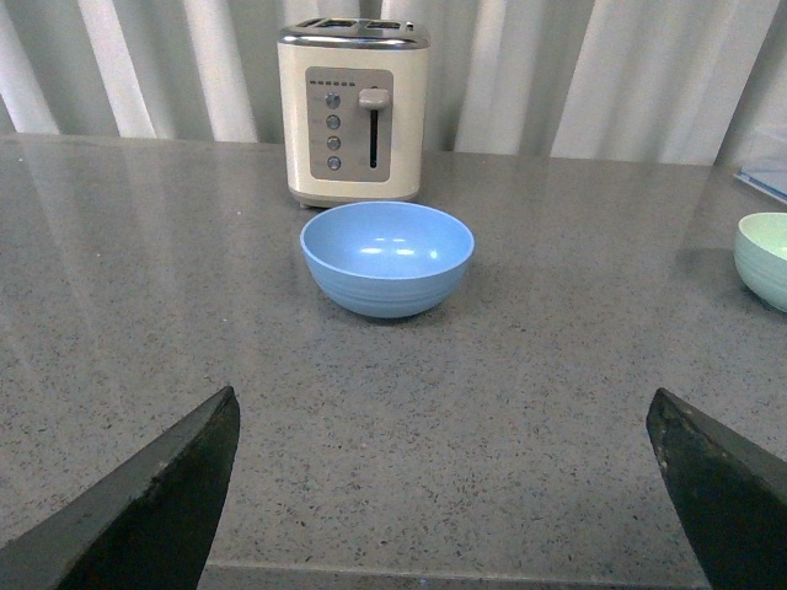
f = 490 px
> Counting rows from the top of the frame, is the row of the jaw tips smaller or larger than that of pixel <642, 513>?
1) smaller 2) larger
1)
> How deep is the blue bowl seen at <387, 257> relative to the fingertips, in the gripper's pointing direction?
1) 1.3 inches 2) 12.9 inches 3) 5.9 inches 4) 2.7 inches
2)
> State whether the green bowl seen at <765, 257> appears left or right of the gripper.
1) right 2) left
1)
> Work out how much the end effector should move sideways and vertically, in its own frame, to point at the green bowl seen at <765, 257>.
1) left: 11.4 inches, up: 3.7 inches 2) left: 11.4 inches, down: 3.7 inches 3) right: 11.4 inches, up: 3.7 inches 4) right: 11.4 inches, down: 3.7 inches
4)
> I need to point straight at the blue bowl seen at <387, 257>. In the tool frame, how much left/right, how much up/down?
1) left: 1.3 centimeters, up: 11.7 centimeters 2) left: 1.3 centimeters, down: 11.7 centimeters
2)
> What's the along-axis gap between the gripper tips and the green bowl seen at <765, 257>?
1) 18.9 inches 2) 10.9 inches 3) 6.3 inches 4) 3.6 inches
2)
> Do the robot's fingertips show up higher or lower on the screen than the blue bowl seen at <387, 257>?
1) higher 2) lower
2)
